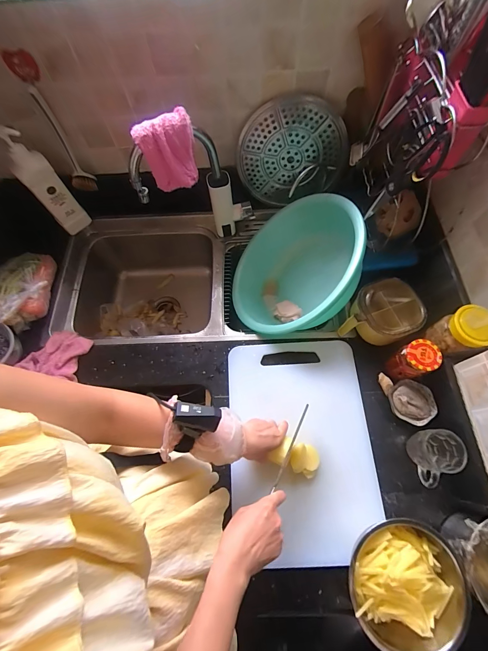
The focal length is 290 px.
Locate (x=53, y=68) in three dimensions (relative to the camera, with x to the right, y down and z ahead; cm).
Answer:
(-38.4, -52.0, 59.4)

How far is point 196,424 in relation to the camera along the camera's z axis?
1.448 ft

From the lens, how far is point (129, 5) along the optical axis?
1.662ft

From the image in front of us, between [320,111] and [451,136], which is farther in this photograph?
[320,111]

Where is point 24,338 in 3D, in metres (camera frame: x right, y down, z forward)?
(-0.571, 0.034, 0.764)

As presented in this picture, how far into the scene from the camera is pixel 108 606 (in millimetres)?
237

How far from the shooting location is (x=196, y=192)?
848mm

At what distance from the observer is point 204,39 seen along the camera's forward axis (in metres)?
0.558

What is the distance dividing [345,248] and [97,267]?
821 millimetres

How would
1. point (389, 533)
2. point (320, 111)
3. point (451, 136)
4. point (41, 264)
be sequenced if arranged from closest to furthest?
point (451, 136)
point (389, 533)
point (320, 111)
point (41, 264)

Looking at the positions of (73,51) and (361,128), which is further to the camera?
(361,128)

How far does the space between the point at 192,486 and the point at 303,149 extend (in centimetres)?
79.6

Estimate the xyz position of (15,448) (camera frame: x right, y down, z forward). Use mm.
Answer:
(-176, 95, 226)

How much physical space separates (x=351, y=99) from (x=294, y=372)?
64.8cm

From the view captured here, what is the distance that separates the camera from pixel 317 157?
76.5 centimetres

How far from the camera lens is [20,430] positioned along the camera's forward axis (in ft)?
0.796

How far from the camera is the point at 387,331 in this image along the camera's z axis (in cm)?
64.7

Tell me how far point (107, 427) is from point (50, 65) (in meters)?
0.718

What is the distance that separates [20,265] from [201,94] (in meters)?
0.613

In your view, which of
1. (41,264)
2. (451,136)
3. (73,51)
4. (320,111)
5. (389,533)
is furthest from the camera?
(41,264)

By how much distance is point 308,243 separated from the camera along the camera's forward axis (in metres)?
0.835

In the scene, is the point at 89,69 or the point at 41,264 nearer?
the point at 89,69

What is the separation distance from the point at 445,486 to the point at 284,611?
38.2 centimetres
